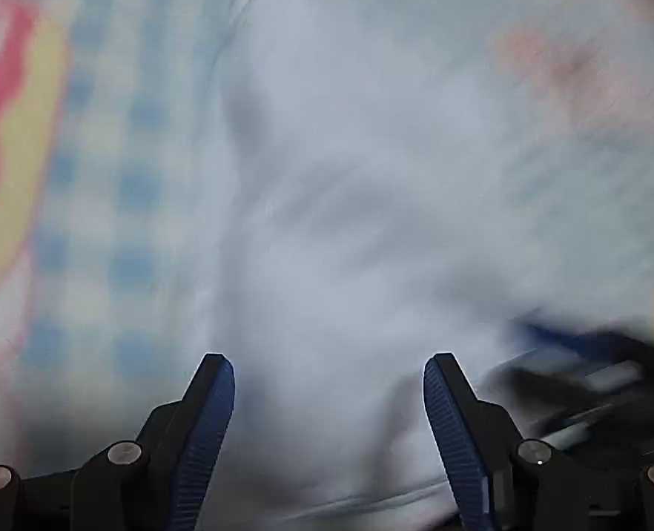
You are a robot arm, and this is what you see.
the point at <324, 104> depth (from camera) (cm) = 18
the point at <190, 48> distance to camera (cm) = 15
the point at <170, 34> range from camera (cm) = 15
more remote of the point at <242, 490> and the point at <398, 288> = point at <398, 288>
